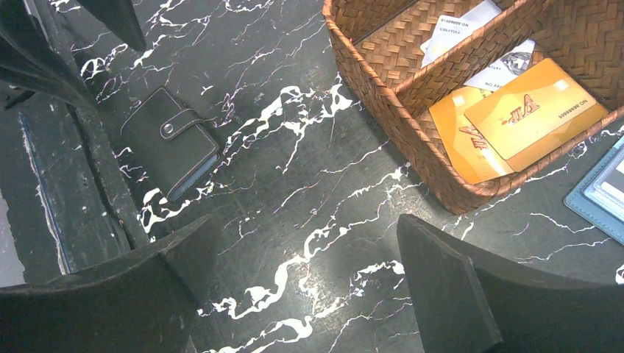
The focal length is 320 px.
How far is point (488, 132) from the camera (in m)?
0.27
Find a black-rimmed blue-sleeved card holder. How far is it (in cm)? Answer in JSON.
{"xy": [579, 202], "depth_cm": 24.4}
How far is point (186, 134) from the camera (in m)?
0.32
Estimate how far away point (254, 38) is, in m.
0.35
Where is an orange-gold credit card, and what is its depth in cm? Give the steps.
Position in the image: (542, 99)
Opposite edges: (485, 137), (572, 80)
Size in pixels = √((572 − 485)² + (137 − 80)²) = 104 px
Actual size ≈ 8.4 cm
Distance from the camera = focal length × actual size / size in pixels = 320 × 8.4 / 104 = 25.8 cm
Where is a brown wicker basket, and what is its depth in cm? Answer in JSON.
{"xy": [575, 27], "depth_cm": 23.7}
